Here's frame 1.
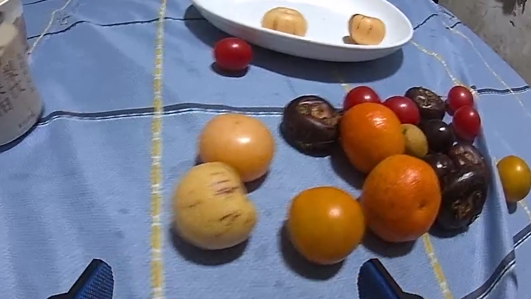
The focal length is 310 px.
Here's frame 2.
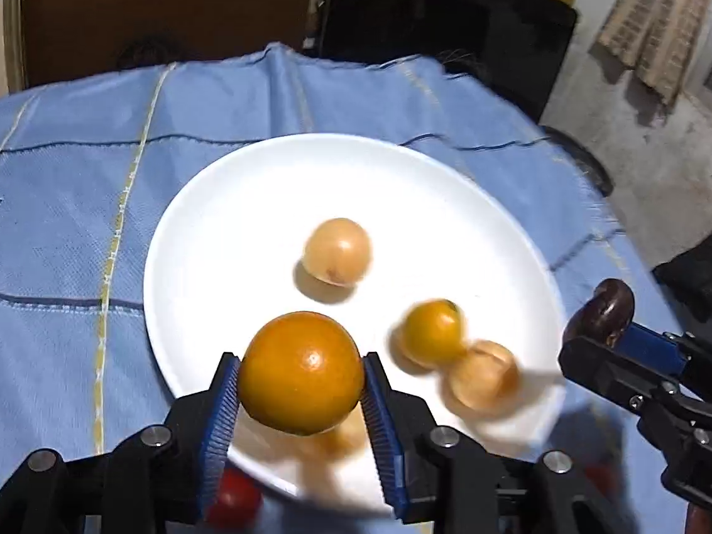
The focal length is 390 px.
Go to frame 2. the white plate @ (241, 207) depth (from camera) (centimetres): 24.8
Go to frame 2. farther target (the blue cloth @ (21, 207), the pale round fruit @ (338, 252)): blue cloth
